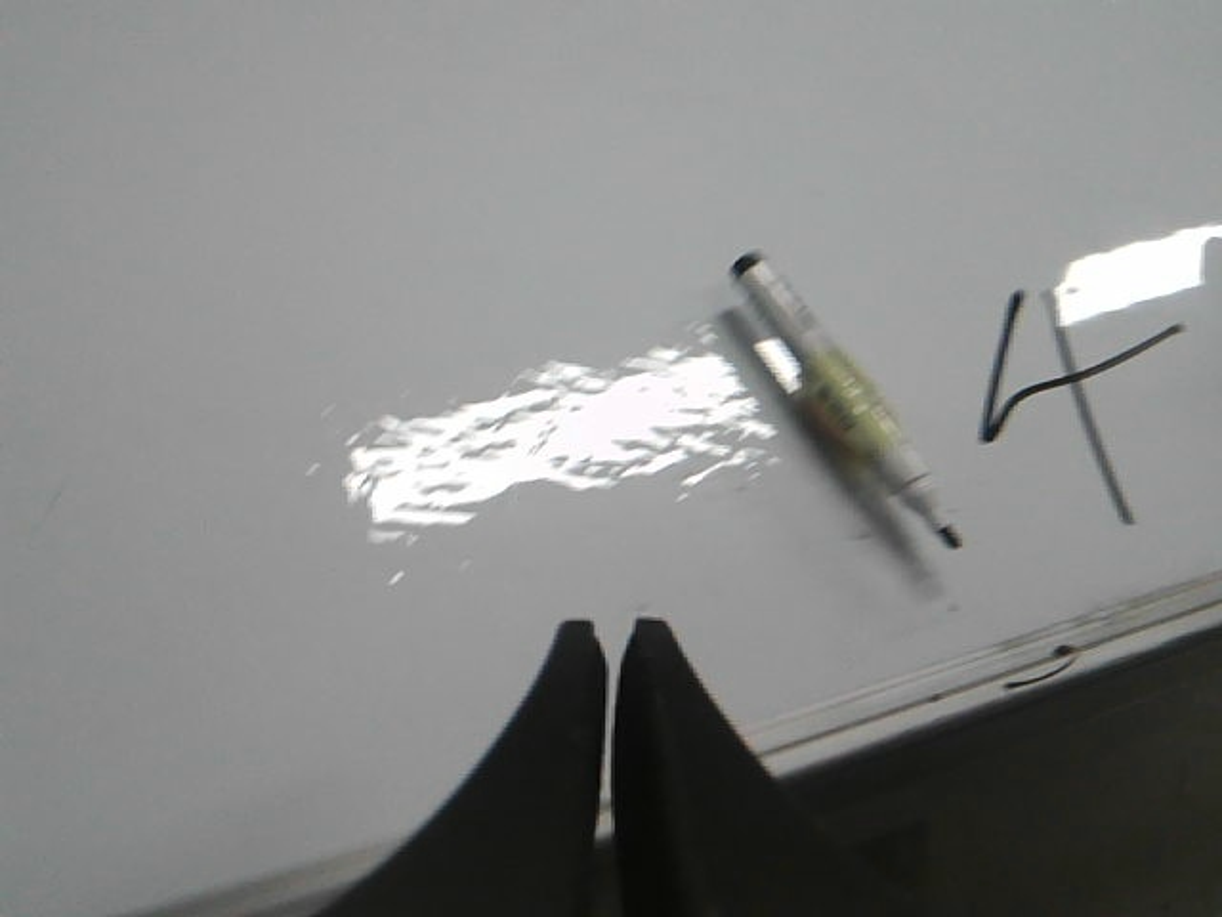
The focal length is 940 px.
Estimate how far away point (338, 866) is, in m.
0.25
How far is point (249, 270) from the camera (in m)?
0.34
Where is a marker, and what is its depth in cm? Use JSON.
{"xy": [837, 396], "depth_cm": 32.9}
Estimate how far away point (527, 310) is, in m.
0.35
